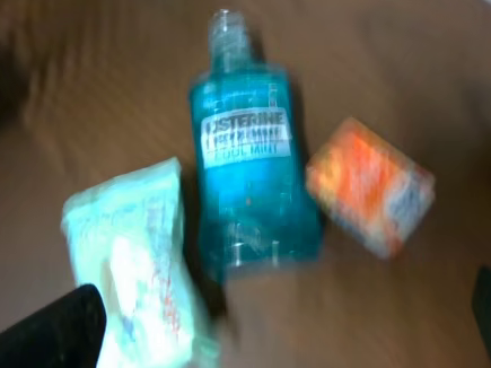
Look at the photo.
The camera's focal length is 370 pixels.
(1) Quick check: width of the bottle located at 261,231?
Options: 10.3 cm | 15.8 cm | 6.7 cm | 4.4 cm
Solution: 6.7 cm
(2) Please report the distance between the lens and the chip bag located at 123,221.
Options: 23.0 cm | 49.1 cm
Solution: 23.0 cm
